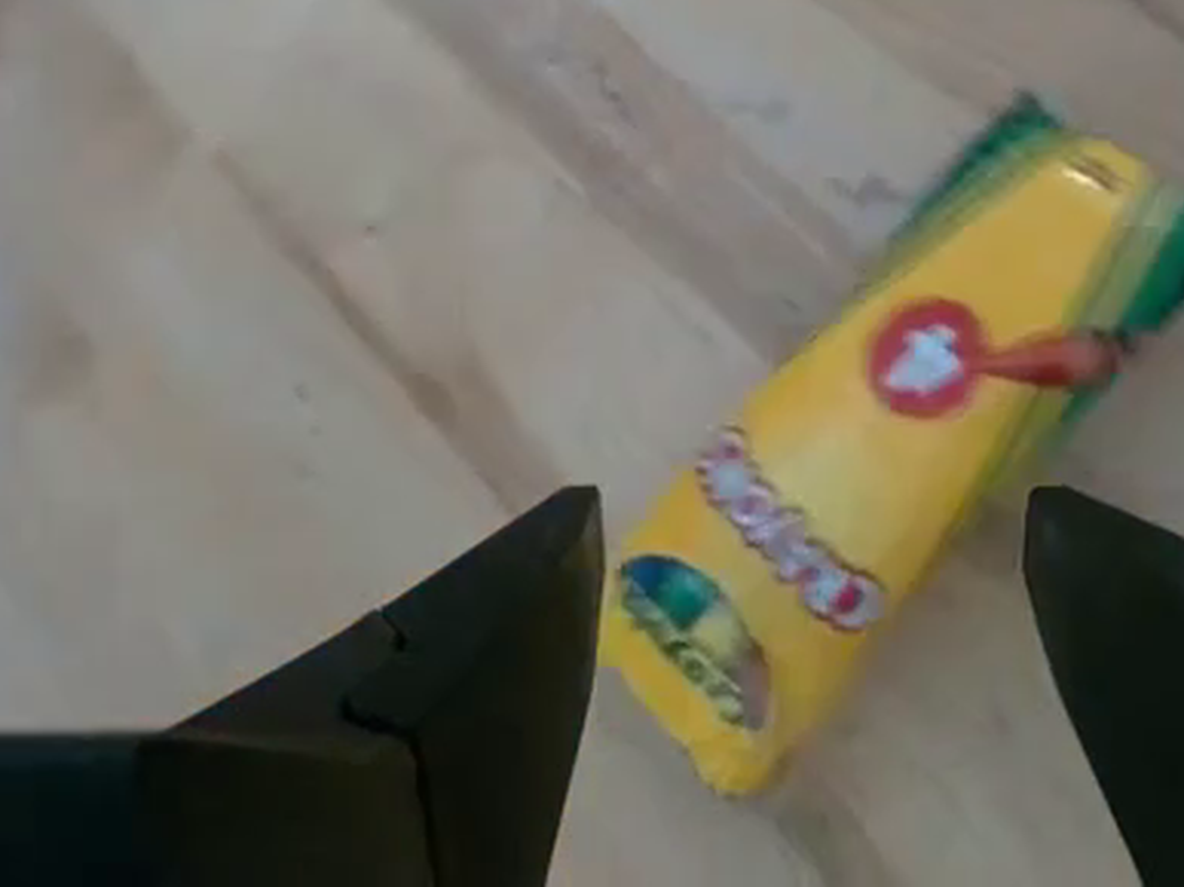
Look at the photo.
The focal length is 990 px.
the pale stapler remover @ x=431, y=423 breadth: Not visible.
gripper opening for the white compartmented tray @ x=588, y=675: Can't see any white compartmented tray.
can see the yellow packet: True.
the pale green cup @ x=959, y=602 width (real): Pale green cup not visible.
